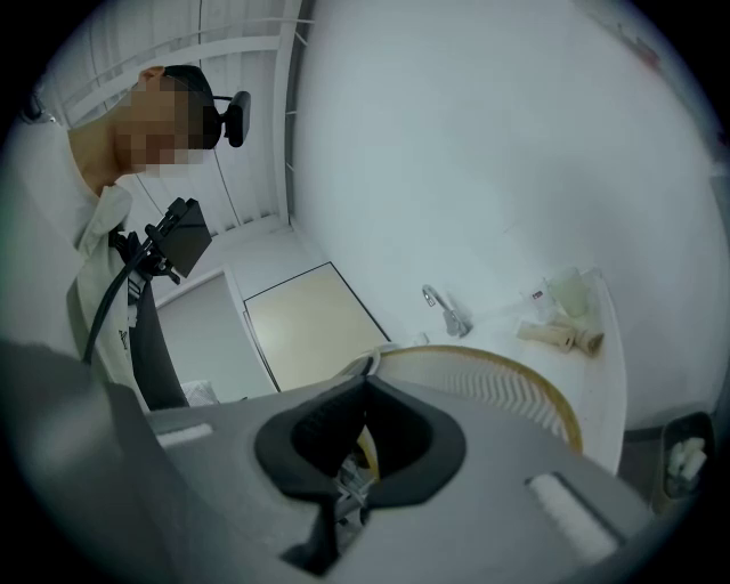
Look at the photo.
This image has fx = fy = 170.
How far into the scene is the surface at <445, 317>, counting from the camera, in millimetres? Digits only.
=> 636
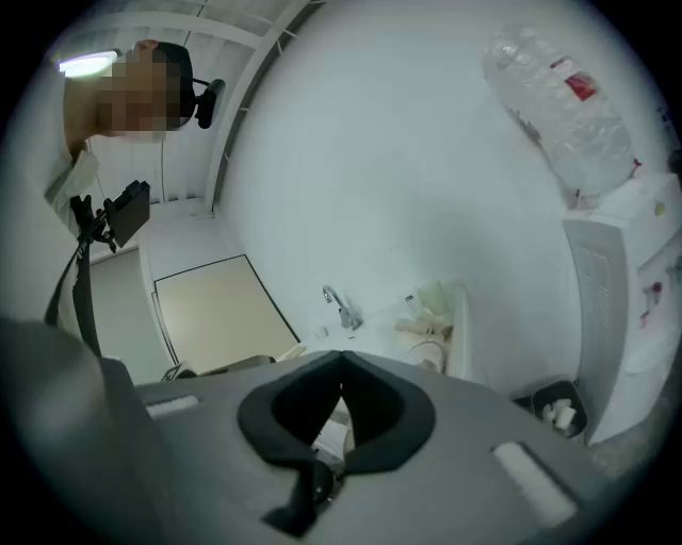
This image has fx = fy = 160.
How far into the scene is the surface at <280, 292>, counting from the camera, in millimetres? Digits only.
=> 1240
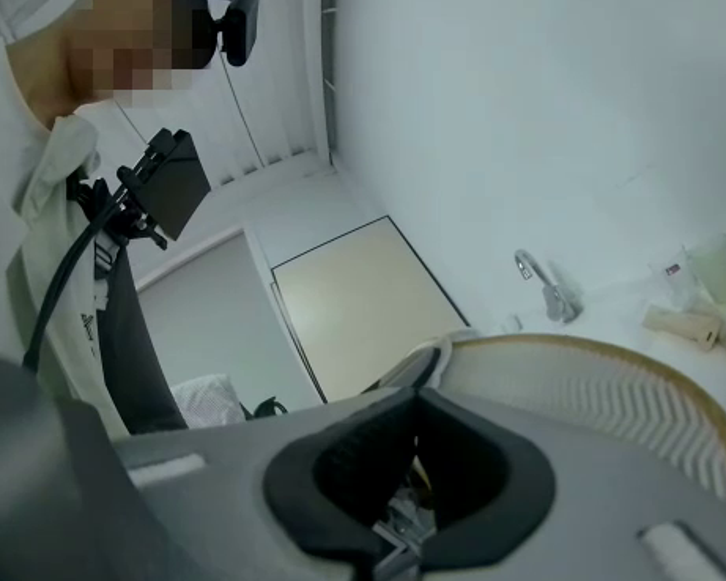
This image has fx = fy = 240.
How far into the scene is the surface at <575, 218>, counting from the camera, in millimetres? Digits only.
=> 427
